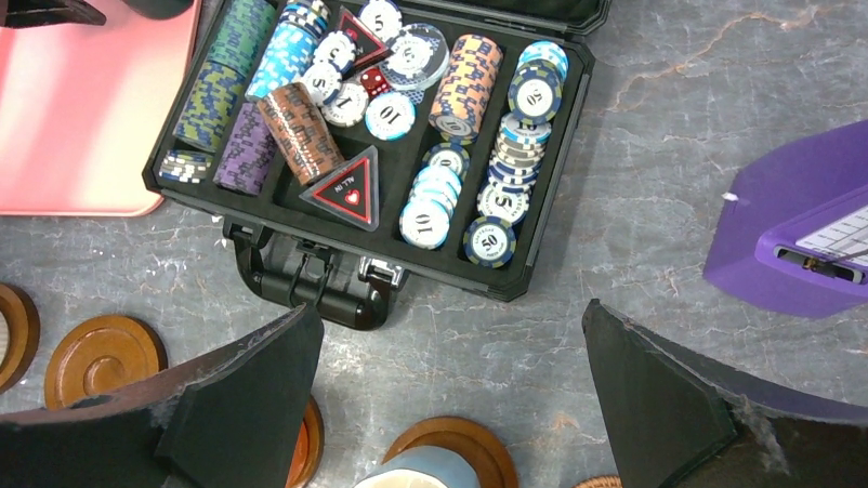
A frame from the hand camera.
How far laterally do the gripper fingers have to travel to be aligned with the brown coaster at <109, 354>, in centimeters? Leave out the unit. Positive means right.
-30.4
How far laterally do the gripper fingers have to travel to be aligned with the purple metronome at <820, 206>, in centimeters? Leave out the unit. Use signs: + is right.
20.5
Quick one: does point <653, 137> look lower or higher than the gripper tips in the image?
higher
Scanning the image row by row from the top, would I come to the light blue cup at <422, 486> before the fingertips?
no
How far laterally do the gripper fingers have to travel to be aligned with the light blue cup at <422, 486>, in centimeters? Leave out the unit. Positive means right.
-1.7
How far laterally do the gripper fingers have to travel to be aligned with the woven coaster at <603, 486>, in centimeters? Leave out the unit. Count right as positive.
11.0
